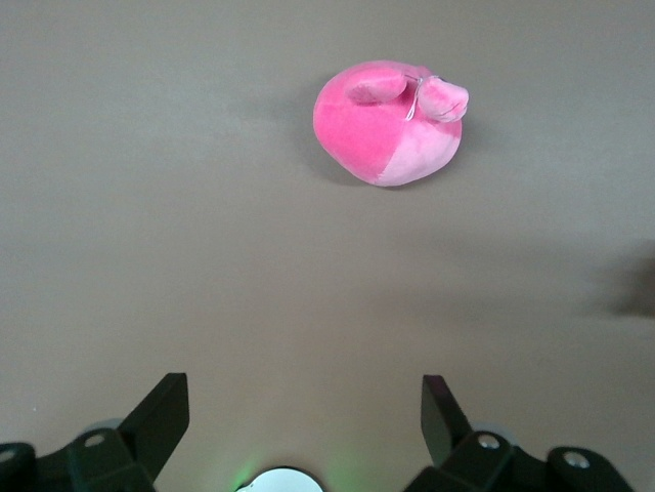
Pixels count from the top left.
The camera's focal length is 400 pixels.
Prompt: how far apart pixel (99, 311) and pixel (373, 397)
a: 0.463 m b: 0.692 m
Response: a

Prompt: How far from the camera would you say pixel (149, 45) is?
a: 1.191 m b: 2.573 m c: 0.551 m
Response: c

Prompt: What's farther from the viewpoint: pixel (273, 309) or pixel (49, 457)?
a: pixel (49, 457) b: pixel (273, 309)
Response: b

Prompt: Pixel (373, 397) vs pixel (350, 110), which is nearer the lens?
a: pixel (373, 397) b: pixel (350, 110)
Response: b

